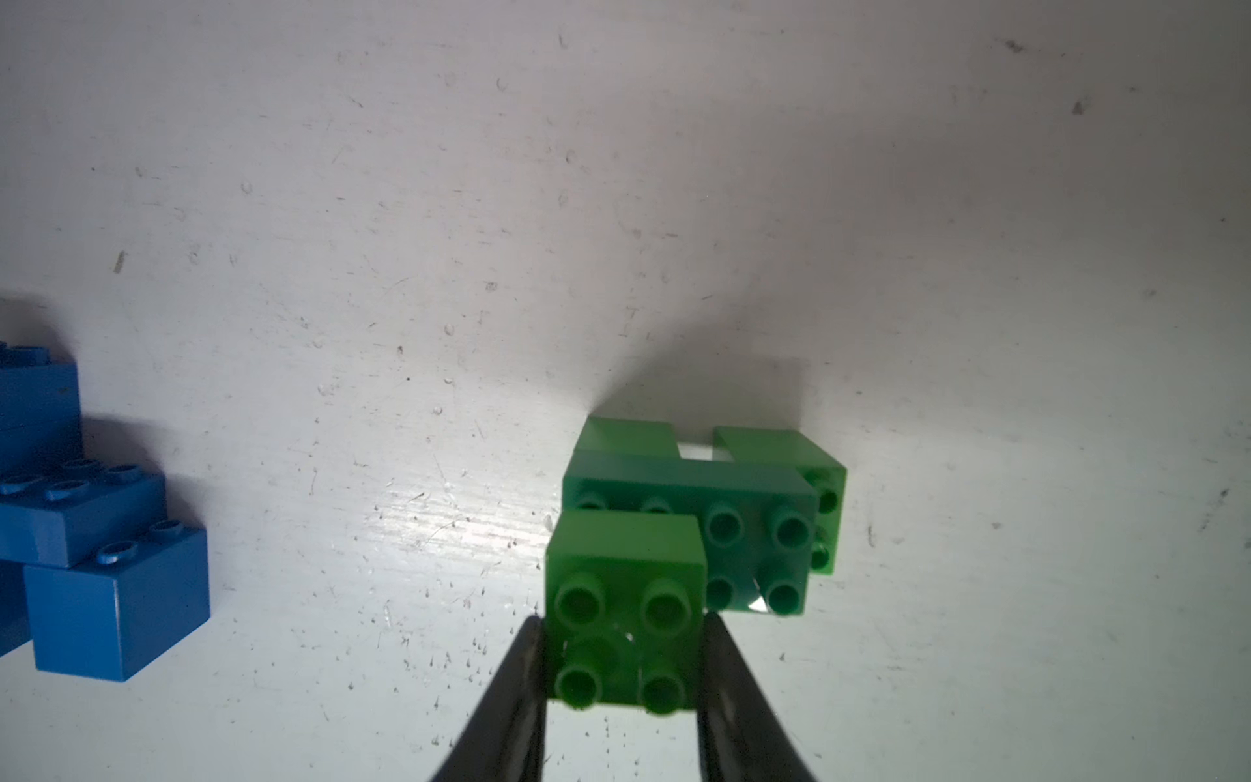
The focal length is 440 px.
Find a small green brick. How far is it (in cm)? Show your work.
Location: (614, 435)
Endpoints: (581, 434), (676, 440)
Size in the image = √((676 − 581)² + (440 − 434)²) = 95 px
Physical size ≈ 3.2 cm
Depth = focal length × physical size / size in the image = 440 × 3.2 / 95 = 14.8 cm
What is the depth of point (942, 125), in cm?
14.6
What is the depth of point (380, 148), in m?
0.150
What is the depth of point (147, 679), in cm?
18.8
